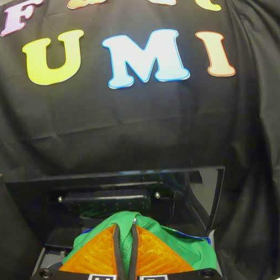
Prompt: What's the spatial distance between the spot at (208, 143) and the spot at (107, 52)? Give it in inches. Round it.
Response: Roughly 27 in

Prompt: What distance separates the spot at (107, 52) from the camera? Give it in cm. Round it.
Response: Roughly 72 cm

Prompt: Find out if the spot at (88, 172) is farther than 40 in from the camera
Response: No

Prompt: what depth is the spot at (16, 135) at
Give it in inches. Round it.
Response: Roughly 30 in

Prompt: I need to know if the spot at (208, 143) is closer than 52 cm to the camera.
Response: No

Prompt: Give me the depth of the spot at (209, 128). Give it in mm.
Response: Roughly 806 mm

